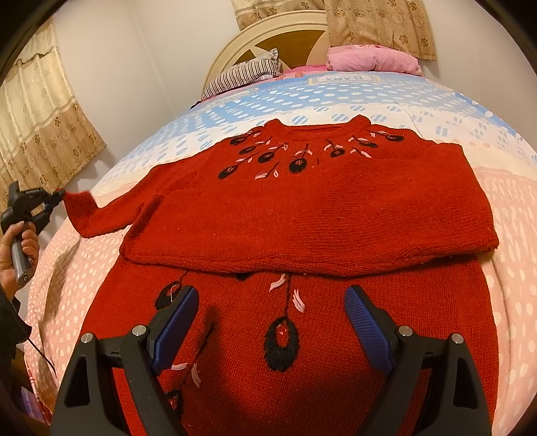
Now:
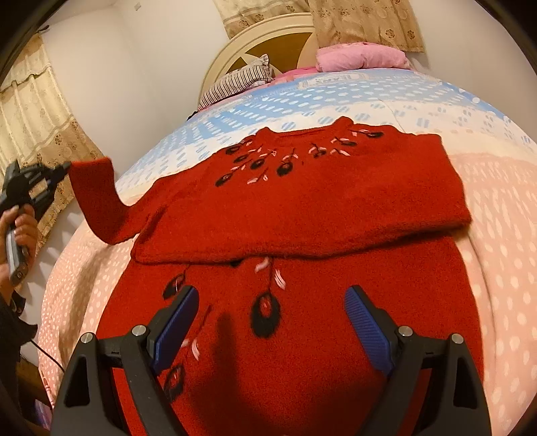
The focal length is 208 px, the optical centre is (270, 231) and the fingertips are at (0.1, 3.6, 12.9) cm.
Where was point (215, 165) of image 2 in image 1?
[218, 155]
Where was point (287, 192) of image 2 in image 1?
[302, 192]
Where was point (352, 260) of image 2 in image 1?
[378, 280]
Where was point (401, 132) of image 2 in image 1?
[421, 138]
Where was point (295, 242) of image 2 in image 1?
[316, 257]
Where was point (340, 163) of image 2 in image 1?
[361, 165]
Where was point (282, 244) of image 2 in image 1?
[300, 259]
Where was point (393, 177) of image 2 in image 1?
[419, 186]
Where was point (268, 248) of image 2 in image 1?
[283, 260]
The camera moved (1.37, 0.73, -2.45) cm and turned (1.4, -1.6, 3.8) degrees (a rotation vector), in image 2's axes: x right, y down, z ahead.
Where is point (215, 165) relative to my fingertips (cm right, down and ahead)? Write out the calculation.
Same point in image 1: (218, 155)
Lens distortion: small
With the camera's turn undone = (218, 155) rotated by (-1.4, 1.6, -3.8) degrees = (220, 165)
Parallax in x = 220 - 215 = 5 px, too small to triangulate
Estimated depth ≈ 33.1 cm
Right of the camera ≈ -9.4 cm
Down from the camera ≈ -11.2 cm
Offset = (right, down, depth) - fingertips = (-9.4, -11.2, 33.1) - (0.1, 3.6, 12.9) = (-9.5, -14.8, 20.2) cm
Would closing now pinch that exact spot? no
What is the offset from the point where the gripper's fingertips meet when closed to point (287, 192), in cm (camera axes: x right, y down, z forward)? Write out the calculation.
Same point in image 1: (302, 192)
Lens distortion: small
With the camera's turn undone = (302, 192) rotated by (-1.4, 1.6, -3.8) degrees = (305, 195)
Parallax in x = 305 - 287 = 18 px
Pixels from centre = 305 - 270 = 35 px
Depth = (focal length * move right - pixels from centre * move ahead) / parallax = (208 * 1.37 - 35 * (-2.45)) / 18 = (284.96 - (-85.75)) / 18 = 370.71 / 18 = 20.6 cm
Right of the camera = (x - centre x) * depth / focal length = (287 - 270) * 20.6 / 208 = 1.7 cm
Down from the camera = (y - centre y) * depth / focal length = (192 - 231) * 20.6 / 208 = -3.9 cm
Offset = (right, down, depth) - fingertips = (1.7, -3.9, 20.6) - (0.1, 3.6, 12.9) = (1.6, -7.5, 7.7) cm
Would closing now pinch that exact spot? no
